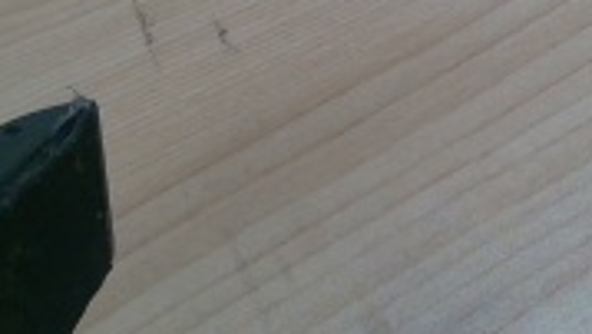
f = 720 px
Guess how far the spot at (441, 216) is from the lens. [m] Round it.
Approximately 0.17 m.
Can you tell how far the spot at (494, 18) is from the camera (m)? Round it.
The depth is 0.19 m.
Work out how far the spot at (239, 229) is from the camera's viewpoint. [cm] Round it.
The spot at (239, 229) sits about 18 cm away.
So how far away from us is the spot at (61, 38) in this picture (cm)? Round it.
Its depth is about 23 cm.
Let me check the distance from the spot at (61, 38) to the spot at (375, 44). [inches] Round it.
About 4 in apart.
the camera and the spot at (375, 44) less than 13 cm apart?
no
